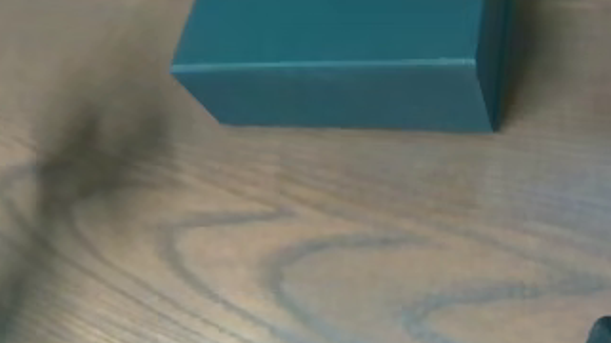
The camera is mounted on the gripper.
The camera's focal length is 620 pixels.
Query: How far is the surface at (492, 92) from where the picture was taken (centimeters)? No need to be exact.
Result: 37 cm
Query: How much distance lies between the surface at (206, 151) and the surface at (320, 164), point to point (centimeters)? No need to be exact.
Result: 10 cm
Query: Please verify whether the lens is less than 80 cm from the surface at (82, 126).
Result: Yes
